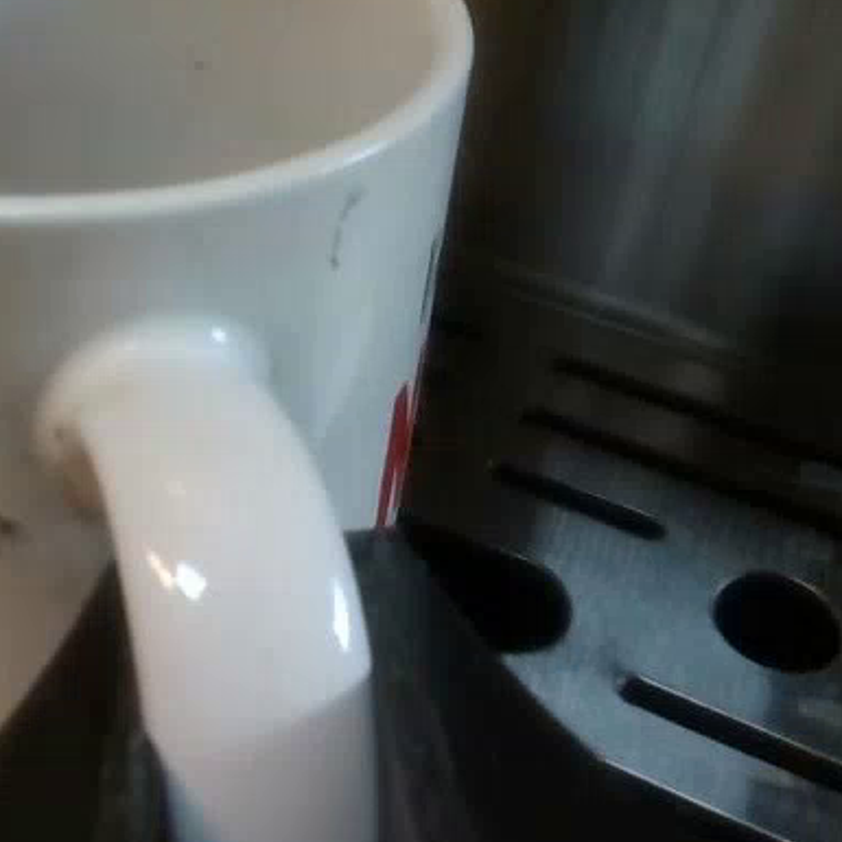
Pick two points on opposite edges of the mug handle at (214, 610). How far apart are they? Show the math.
Real size ≈ 1.6 cm
Endpoints: (129, 639), (351, 566)
Apparent size = √((351 − 129)² + (639 − 566)²) = 234 px
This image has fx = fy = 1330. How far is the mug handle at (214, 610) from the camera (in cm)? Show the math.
Depth = focal length × real size ÷ apparent size = 1330 × 1.6 ÷ 234 = 9.1 cm
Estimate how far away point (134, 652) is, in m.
0.090
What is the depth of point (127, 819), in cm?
7.6
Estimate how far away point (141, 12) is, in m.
0.183
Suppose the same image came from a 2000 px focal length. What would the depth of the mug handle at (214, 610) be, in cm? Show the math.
Depth = focal length × real size ÷ apparent size = 2000 × 1.6 ÷ 234 = 13.7 cm
